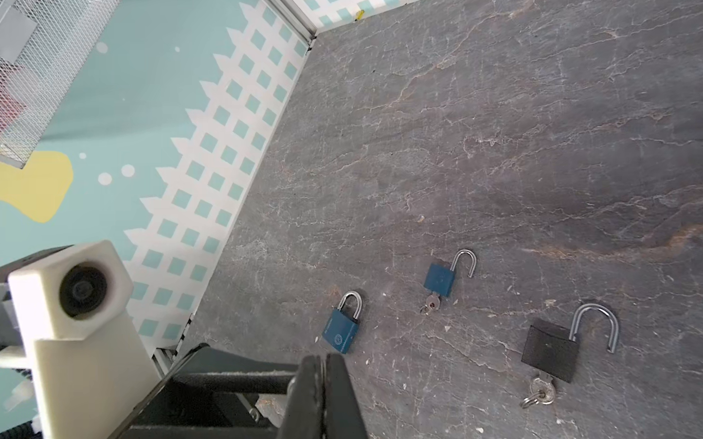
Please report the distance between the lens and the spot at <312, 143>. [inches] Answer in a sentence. The distance between the lens and the spot at <312, 143> is 22.2 inches.
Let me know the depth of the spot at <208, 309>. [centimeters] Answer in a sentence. Looking through the camera, the spot at <208, 309> is about 58.5 centimeters away.
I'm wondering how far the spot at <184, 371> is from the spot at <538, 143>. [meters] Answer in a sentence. Between the spot at <538, 143> and the spot at <184, 371>, the distance is 0.347 meters.
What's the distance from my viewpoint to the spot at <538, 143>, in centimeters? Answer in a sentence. Measured from the camera, the spot at <538, 143> is 33.5 centimeters away.
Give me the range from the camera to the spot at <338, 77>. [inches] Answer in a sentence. The spot at <338, 77> sits 23.0 inches from the camera.
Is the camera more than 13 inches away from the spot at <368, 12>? Yes
